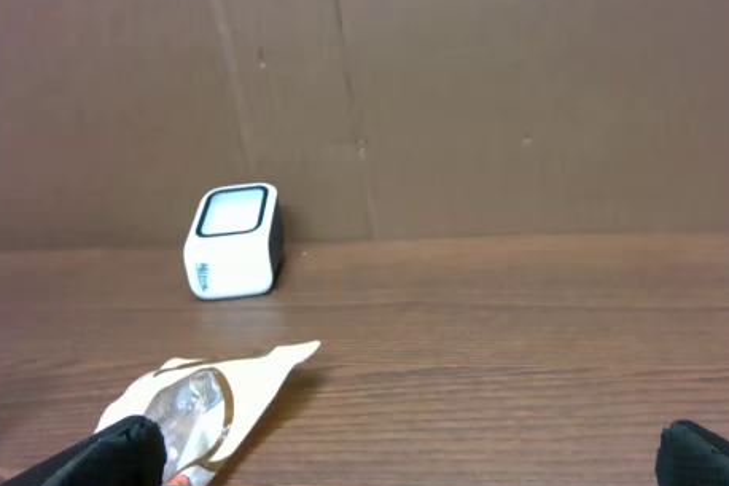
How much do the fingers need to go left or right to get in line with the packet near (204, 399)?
left 13.8 cm
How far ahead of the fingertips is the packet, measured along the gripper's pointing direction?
19.5 cm
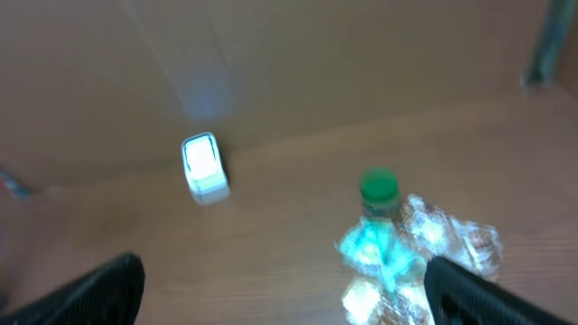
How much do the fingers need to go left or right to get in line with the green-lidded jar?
right 15.7 cm
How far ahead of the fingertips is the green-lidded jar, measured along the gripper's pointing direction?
38.1 cm
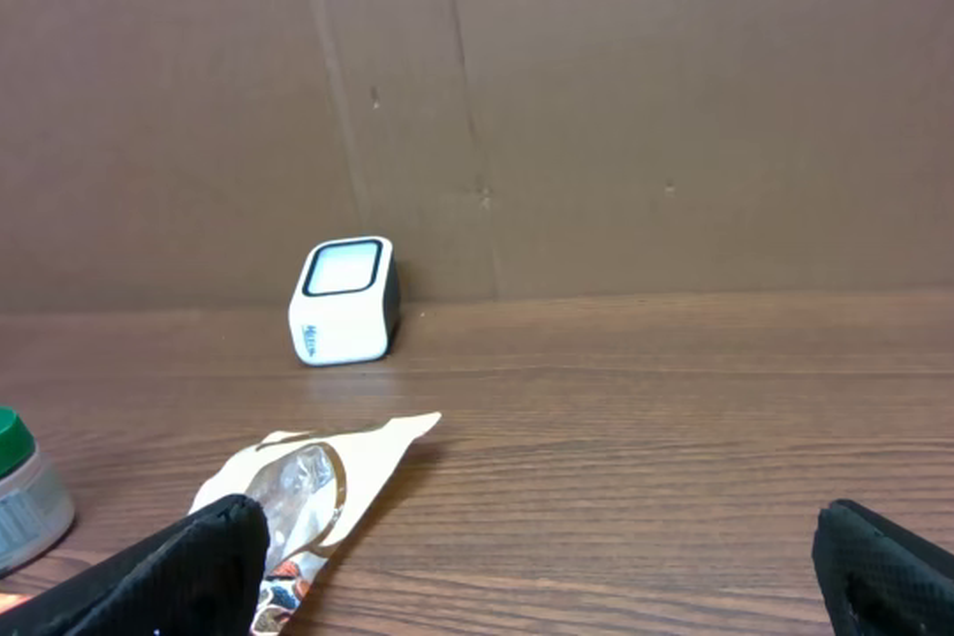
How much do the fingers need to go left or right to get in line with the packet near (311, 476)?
left 13.8 cm
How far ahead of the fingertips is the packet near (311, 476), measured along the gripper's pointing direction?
19.4 cm
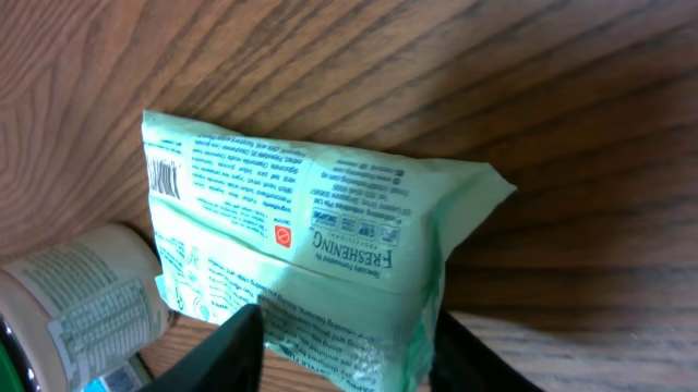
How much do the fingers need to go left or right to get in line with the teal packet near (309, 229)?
left 0.9 cm
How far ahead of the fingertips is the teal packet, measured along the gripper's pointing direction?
0.6 cm
